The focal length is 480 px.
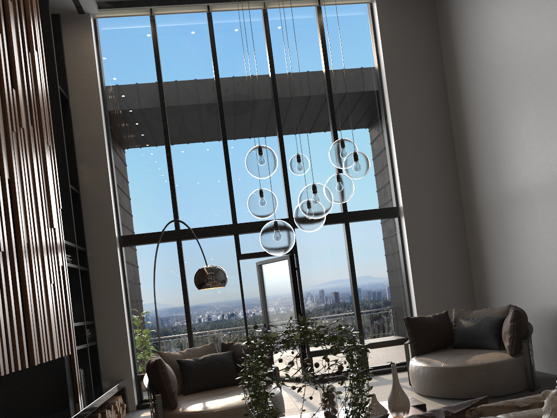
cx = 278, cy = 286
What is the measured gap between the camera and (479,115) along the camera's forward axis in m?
6.64

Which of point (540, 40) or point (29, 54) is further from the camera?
point (540, 40)

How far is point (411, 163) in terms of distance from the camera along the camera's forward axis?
7326 mm

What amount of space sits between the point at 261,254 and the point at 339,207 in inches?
57.6

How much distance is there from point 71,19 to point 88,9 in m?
0.30

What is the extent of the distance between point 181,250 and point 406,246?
342cm

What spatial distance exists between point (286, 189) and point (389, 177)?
1.69m

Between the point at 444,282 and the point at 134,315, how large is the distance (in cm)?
471

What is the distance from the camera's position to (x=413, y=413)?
3500 millimetres

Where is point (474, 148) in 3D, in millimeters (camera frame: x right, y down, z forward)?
(2827, -1984, 6864)

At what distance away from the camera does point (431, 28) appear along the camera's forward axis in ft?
24.4

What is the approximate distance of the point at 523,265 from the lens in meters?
6.08

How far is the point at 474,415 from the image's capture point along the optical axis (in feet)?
5.88

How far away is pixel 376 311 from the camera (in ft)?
24.4

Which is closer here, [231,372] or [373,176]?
[231,372]

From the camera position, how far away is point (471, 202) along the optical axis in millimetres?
7124

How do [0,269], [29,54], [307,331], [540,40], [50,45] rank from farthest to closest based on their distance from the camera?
[50,45] > [540,40] > [29,54] > [0,269] > [307,331]

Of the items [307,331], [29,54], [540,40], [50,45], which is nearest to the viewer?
[307,331]

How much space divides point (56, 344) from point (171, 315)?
8.16 ft

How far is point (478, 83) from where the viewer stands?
6.57m

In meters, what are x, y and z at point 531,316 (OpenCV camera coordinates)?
(3.21, 0.38, 6.04)

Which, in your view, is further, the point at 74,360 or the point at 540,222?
the point at 540,222

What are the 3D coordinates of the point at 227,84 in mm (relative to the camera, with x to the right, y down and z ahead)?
(-784, -3120, 7342)
